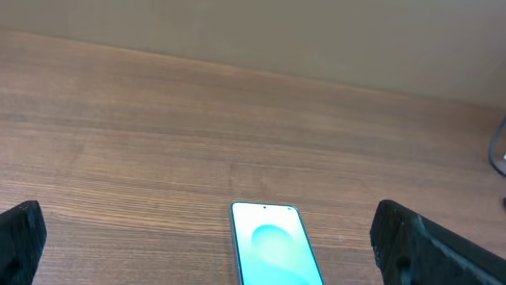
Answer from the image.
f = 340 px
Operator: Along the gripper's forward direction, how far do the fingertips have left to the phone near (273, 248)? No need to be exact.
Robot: Around 13 cm to go.
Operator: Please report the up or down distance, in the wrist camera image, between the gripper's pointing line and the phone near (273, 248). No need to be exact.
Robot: The phone near (273, 248) is 17 cm down.
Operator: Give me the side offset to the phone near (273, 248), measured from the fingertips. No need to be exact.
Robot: Probably 5 cm right.
